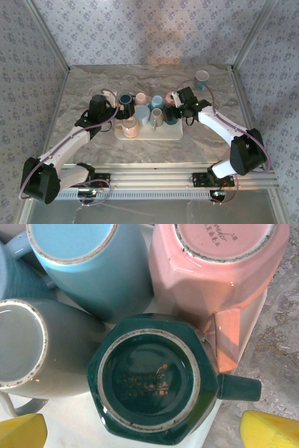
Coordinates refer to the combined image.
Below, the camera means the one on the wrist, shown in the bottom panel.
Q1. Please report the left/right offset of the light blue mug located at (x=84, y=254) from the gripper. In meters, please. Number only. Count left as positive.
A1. 0.033

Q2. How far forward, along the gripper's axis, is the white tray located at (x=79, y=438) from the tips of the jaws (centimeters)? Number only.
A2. 7.6

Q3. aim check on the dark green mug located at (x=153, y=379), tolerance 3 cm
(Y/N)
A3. Y.

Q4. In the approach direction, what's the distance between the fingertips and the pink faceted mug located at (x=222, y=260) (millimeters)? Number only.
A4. 30

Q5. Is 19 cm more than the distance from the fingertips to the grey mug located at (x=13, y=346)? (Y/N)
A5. Y.

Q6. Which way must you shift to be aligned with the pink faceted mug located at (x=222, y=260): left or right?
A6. right

